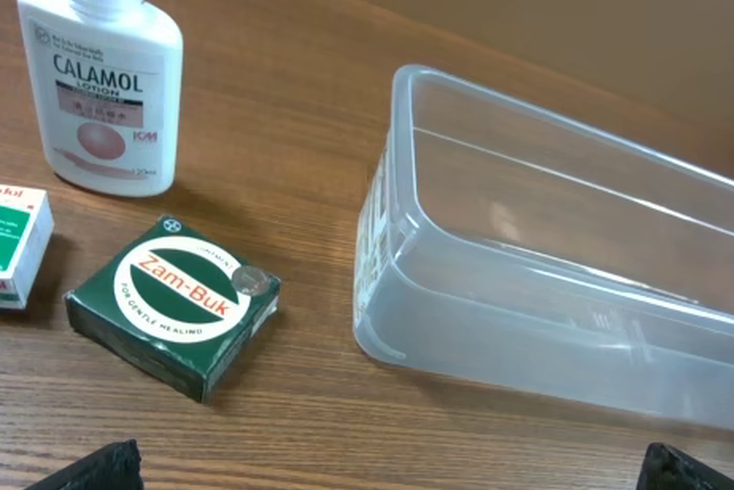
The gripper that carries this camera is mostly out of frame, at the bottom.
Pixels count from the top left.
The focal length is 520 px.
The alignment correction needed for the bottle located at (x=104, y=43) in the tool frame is 11.7 centimetres left and 6.9 centimetres up.
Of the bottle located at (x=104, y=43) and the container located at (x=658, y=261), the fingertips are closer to the bottle.
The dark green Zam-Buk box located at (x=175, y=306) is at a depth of 21.6 centimetres.
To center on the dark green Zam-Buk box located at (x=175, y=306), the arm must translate left.
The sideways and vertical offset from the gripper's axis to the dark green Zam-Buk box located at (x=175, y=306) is 9.1 centimetres left and 3.1 centimetres down.
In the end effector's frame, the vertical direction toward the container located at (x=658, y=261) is down.
